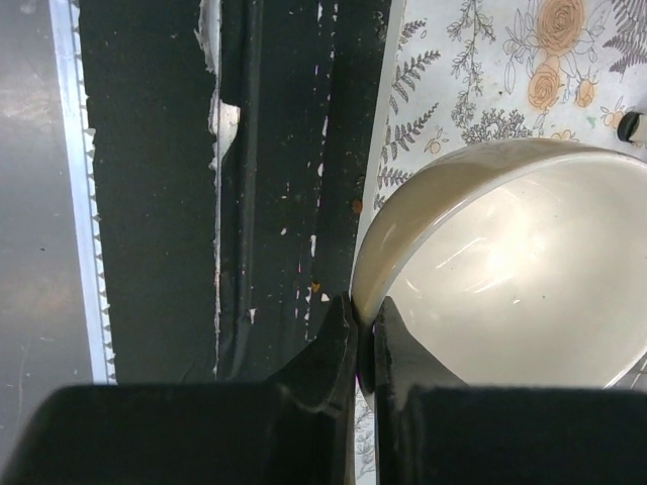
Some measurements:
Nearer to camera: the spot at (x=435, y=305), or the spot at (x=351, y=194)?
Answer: spot at (x=435, y=305)
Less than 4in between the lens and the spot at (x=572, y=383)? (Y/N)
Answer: N
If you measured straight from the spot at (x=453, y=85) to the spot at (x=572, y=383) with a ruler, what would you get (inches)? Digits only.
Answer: 7.3
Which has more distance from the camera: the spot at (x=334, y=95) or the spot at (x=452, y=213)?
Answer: spot at (x=334, y=95)
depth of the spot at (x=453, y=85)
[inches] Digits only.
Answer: 10.5
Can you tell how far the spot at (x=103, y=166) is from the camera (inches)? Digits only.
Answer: 8.9
